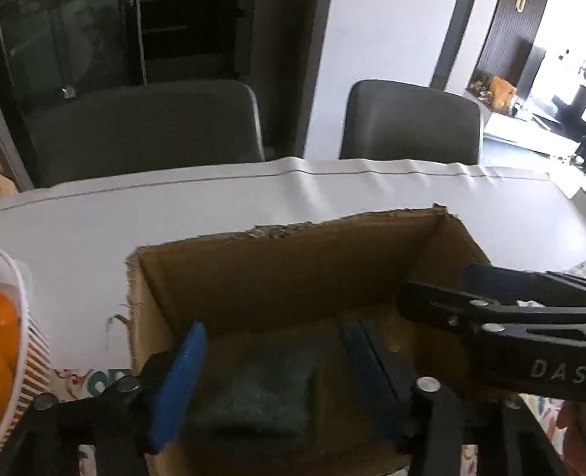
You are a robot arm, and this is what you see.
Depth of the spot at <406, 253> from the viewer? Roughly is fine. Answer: Close to 25 cm.
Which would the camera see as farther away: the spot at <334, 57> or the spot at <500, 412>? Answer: The spot at <334, 57> sits farther back.
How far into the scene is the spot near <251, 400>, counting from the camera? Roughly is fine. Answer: It's 22 cm away.
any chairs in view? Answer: Yes, dark ones at the back
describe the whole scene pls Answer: An open brown cardboard box sits on a table with a patterned surface in front and a pale area behind it, with a dark, blurry shape inside the box. Dark gripper parts show along the bottom and a black cylindrical part is at the right. Dark chairs stand behind the table, and something orange in a light-rimmed container is at the left edge.
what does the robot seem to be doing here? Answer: Picking from or placing into a box
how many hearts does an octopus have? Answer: Three
